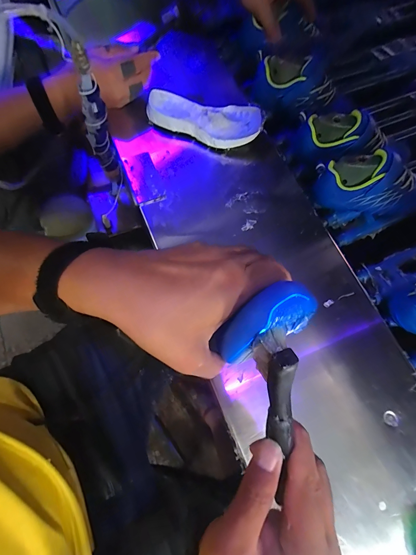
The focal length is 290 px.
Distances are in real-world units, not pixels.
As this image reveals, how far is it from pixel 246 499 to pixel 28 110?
528 millimetres

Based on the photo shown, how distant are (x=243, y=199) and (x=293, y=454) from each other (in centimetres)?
33.3

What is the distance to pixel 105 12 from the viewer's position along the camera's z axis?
641 millimetres

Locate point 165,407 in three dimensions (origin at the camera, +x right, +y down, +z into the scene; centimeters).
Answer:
(-14.8, 45.0, 99.3)

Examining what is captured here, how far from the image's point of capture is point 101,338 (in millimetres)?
457

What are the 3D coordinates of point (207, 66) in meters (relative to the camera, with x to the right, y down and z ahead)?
(-0.001, -0.446, 0.607)

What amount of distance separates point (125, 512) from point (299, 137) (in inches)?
23.73

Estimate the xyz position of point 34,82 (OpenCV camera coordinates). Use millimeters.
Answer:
(-247, -277, 410)

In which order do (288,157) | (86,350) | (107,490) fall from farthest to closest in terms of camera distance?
(288,157)
(86,350)
(107,490)

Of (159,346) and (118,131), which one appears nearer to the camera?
(159,346)

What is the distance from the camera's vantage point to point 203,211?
418 millimetres

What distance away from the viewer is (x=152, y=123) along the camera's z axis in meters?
0.461

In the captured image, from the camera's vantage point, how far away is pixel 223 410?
0.332 meters

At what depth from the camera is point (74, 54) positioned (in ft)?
0.853

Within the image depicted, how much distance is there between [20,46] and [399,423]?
2.804ft

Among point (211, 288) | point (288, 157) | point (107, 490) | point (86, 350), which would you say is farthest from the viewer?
point (288, 157)

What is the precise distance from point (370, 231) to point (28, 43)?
708 millimetres

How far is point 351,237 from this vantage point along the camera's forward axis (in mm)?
457

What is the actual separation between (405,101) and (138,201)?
21.83 inches

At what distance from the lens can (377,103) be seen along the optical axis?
54.1 cm

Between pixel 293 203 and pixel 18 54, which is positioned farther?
pixel 18 54

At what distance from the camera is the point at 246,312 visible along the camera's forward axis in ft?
0.621

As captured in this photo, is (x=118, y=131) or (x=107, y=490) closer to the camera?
(x=107, y=490)
